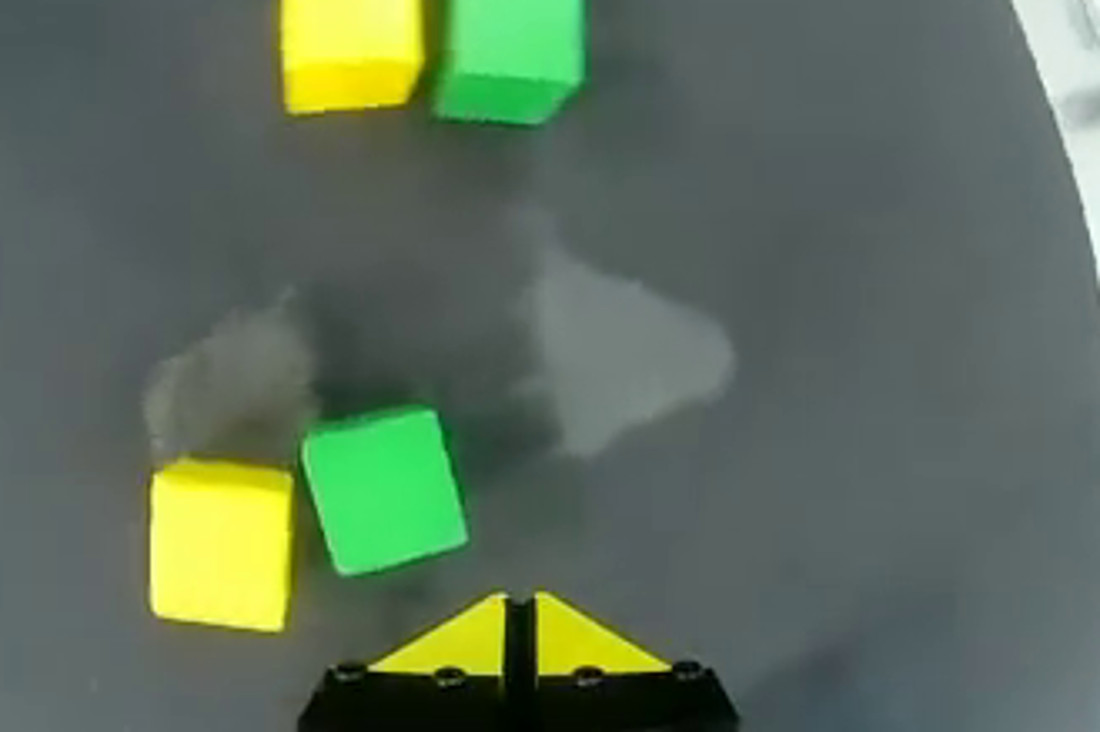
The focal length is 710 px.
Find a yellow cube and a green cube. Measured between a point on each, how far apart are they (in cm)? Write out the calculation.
Yellow cube: at (222, 539), depth ≈ 13.3 cm
Green cube: at (386, 493), depth ≈ 14.0 cm
Offset across the image ≈ 3.6 cm
Depth offset = 14.0 - 13.3 = 0.7 cm
Distance = √(offset across the image² + depth offset²) = √(3.6² + 0.7²) = 3.7 cm
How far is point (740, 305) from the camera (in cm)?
19.5
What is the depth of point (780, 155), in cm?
19.9
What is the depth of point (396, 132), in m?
0.17
